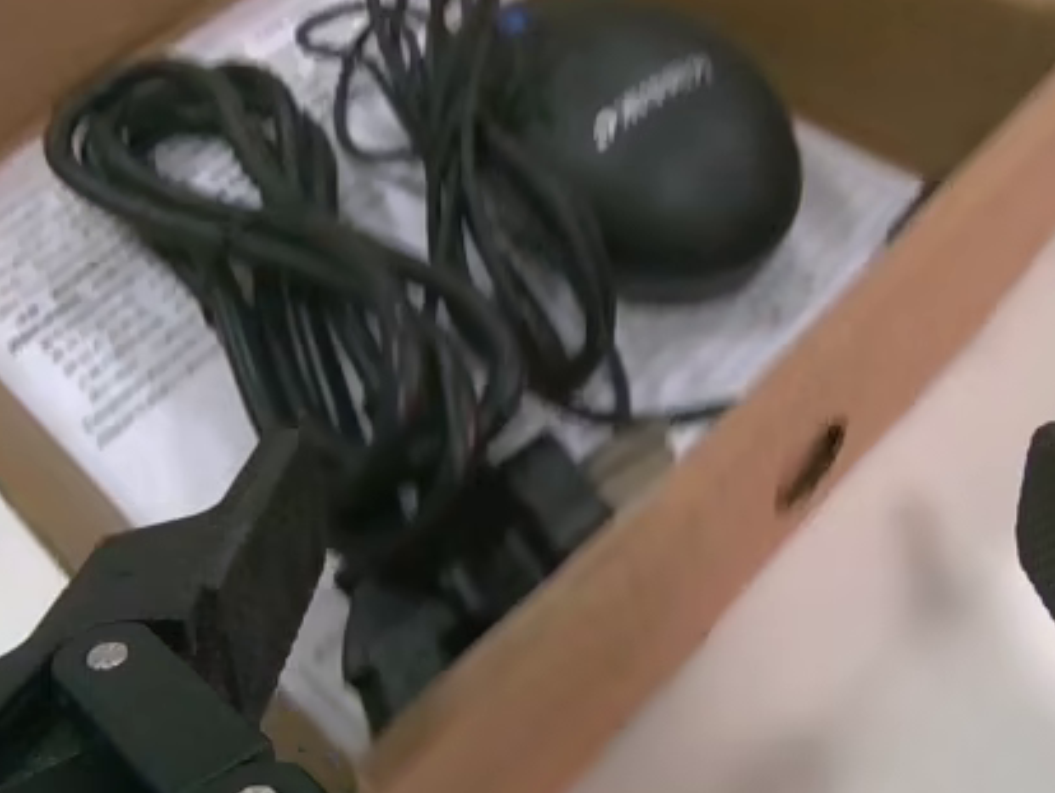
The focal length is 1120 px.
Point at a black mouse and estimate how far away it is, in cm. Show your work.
Location: (653, 118)
Edges: (566, 183), (752, 62)
Size in the image = √((752 - 566)² + (183 - 62)²) = 222 px
Actual size ≈ 4.7 cm
Distance from the camera = focal length × actual size / size in the image = 1120 × 4.7 / 222 = 23.7 cm
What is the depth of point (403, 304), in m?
0.202
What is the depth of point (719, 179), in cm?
21.9
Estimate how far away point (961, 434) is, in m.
0.216
